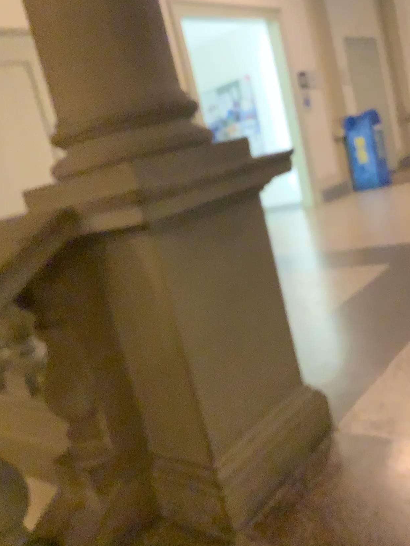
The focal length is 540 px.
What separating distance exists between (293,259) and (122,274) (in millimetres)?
3042

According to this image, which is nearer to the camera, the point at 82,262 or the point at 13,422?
the point at 82,262

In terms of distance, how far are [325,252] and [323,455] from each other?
9.36ft

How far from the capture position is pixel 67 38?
134 cm

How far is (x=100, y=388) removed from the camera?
1.43 m

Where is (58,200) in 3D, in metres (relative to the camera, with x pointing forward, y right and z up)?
(1.30, -0.35, 0.18)

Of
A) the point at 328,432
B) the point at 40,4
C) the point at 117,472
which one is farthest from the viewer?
the point at 328,432

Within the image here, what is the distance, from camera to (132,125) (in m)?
1.36

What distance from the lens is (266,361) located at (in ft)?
5.22

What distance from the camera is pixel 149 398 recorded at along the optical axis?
147 cm

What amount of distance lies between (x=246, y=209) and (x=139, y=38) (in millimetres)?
523

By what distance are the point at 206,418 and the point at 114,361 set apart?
0.97 feet

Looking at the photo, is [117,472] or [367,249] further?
[367,249]

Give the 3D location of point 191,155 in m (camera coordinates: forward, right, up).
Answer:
(1.38, -0.03, 0.30)

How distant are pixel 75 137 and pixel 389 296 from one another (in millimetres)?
2066

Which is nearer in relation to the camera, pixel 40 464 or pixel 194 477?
pixel 194 477

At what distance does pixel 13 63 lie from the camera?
4129 millimetres

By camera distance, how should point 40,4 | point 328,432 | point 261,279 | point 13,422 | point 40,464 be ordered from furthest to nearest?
point 13,422
point 40,464
point 328,432
point 261,279
point 40,4

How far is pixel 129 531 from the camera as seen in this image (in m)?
1.44

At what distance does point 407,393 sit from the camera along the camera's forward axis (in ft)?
6.06

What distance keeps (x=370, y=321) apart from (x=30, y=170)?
288 centimetres

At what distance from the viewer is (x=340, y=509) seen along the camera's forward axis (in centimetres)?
136

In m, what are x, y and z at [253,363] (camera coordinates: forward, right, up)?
(1.54, 0.14, -0.26)
